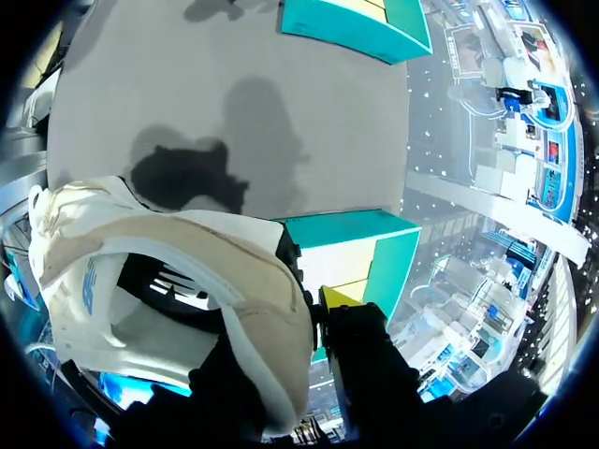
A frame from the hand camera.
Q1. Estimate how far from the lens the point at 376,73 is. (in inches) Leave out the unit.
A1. 14.6

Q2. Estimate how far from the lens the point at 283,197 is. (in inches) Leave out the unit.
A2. 15.7

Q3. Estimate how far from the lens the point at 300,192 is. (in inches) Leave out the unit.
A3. 16.0

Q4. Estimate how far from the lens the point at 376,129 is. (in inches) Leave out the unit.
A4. 16.6

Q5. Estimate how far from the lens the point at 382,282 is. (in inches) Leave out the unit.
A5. 19.5

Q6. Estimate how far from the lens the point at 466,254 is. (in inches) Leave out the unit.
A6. 34.8

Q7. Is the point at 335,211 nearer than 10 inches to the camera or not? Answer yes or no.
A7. No

